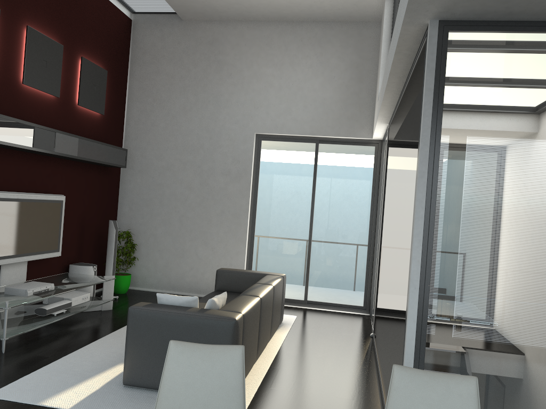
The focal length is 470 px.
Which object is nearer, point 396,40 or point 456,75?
point 456,75

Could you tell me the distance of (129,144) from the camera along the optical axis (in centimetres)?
792

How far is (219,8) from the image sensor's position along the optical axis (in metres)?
7.20

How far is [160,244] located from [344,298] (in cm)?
311

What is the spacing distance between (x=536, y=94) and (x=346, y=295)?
5.19 metres

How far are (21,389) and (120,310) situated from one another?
2.72 m

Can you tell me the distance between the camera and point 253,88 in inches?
298

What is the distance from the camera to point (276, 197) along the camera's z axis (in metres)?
7.59

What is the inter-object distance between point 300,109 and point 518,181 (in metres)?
5.07

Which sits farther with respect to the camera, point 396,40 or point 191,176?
point 191,176

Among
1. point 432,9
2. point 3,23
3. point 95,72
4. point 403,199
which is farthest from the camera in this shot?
point 95,72

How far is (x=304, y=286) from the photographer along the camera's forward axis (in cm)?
750

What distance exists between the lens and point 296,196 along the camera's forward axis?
7.54 meters

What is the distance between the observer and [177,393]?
191 cm

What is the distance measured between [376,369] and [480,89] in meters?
3.07

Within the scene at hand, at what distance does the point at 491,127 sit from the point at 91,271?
5605mm

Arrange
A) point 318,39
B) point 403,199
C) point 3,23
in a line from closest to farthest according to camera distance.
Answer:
point 403,199 < point 3,23 < point 318,39

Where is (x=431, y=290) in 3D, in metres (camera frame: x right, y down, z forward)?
(0.91, 0.50, 2.72)

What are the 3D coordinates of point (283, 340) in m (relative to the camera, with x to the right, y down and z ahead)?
(0.13, 1.58, 5.49)

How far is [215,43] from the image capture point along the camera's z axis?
7698 mm

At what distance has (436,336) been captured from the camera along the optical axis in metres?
2.71

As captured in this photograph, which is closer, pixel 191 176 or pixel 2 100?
pixel 2 100

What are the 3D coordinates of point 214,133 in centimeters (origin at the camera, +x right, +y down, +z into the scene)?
(-95, -115, 767)
